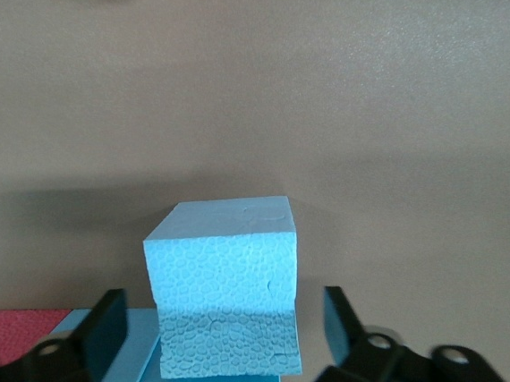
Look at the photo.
Input: The light blue block within 0.09 m of the fingers' ends?
Output: yes
